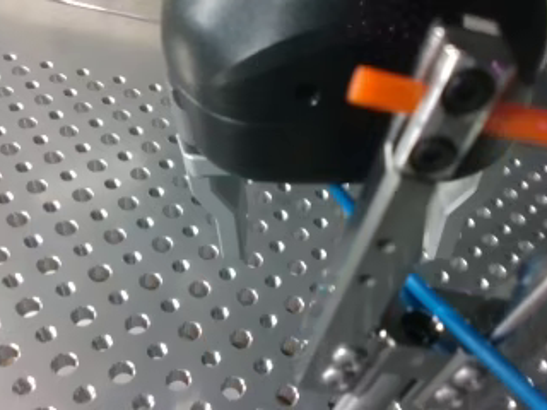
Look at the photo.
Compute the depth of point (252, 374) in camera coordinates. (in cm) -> about 19.5cm
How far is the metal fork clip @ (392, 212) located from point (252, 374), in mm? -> about 156mm
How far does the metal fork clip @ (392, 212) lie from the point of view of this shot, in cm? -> about 5.4cm
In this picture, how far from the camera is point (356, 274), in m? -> about 0.063m
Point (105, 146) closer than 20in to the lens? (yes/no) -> yes
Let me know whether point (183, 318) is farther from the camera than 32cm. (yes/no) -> no
